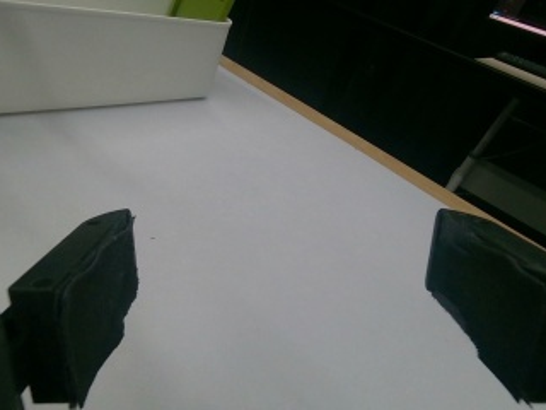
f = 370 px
(1) How far apart, point to point, are the surface at (149, 178) and the surface at (11, 164)? Tell me briefly.
Solution: Around 10.0 centimetres.
(2) How far apart, point to point, are the surface at (330, 315) and the surface at (545, 147)? Tell me briefly.
Solution: Around 181.3 centimetres.
(3) How far apart, point to point, are the surface at (301, 357) and the surface at (159, 17)? Tell me briefly.
Solution: Around 32.3 centimetres.
(4) depth of the surface at (330, 315)
Tell me briefly.
Solution: Maybe 24.8 centimetres.
